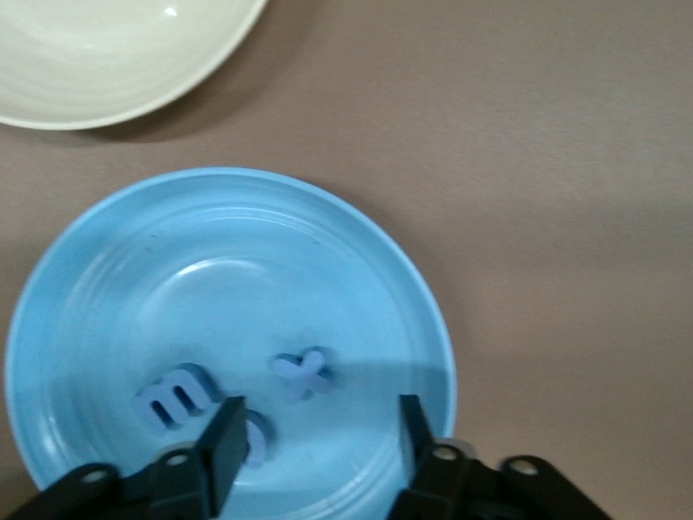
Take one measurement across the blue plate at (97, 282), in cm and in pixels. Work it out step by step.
Real size ≈ 19.1 cm
Edges: (7, 343), (449, 343)
Size in pixels = 449 − 7 = 442 px
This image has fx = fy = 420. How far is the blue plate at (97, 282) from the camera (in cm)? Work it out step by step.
Depth = focal length × real size ÷ size in pixels = 420 × 19.1 ÷ 442 = 18.1 cm
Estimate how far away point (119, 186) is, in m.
0.199
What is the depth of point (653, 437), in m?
0.211
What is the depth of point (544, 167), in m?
0.196
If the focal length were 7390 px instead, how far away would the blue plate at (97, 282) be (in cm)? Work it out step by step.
Depth = focal length × real size ÷ size in pixels = 7390 × 19.1 ÷ 442 = 319.3 cm
